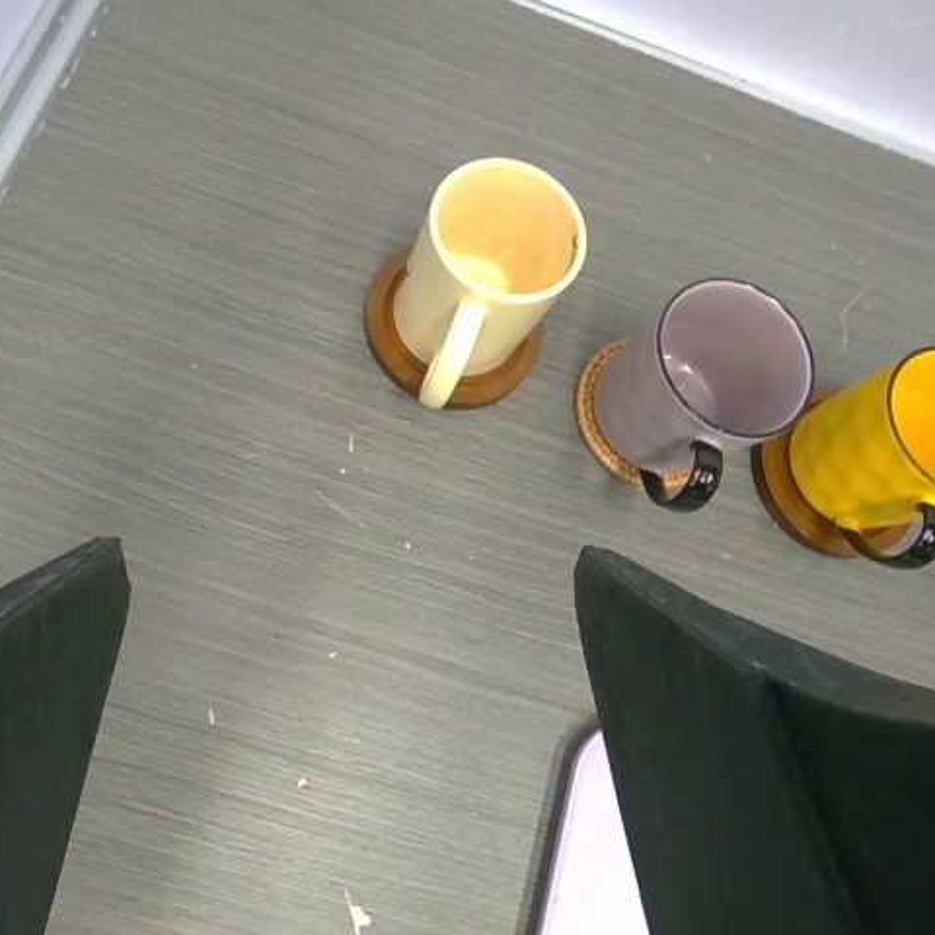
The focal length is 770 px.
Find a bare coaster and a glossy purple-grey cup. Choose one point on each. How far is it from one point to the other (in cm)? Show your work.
Bare coaster: at (480, 390), depth ≈ 44.9 cm
Glossy purple-grey cup: at (717, 378), depth ≈ 45.2 cm
Gap in the image plane ≈ 14.3 cm
Depth gap = 45.2 - 44.9 = 0.3 cm
Total distance = √(gap in the image plane² + depth gap²) = √(14.3² + 0.3²) = 14.3 cm
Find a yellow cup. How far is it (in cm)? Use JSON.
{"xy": [887, 452], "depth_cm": 39.3}
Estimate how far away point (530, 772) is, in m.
0.404
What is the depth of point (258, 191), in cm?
47.5
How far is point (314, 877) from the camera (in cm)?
37.3
